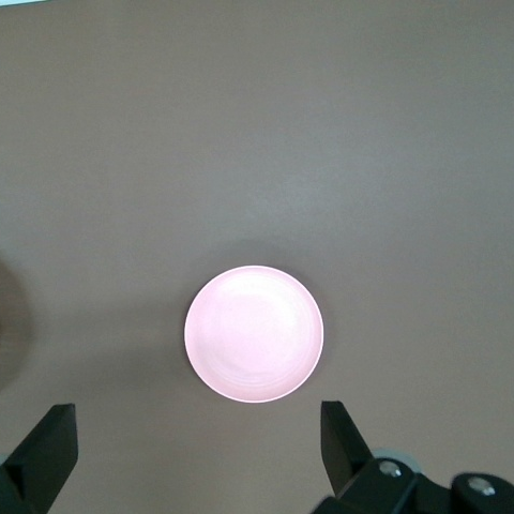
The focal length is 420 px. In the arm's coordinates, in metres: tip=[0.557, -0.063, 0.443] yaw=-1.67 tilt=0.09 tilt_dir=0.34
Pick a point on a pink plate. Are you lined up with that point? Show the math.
Pink plate: pixel (253, 321)
Where the gripper would land: (227, 289)
Offset right in the picture ≈ 0.036 m
Offset up in the picture ≈ -0.048 m
Picture right, in the arm's axes = (cos(yaw), sin(yaw)) = (cos(-1.67), sin(-1.67)) = (-0.099, -0.995)
Picture up, in the arm's axes = (-sin(yaw), cos(yaw)) = (0.995, -0.099)
Move = offset right · picture right + offset up · picture up = 0.036 · (-0.099, -0.995) + (-0.048) · (0.995, -0.099) = (-0.051, -0.031) m
New position = tip + move = (0.557, -0.063) + (-0.051, -0.031) = (0.506, -0.094) m
Distance to move = √((-0.051)² + (-0.031)²) = 0.060 m
Lined up (within 0.02 m)? 0.060 ≥ 0.02, so no
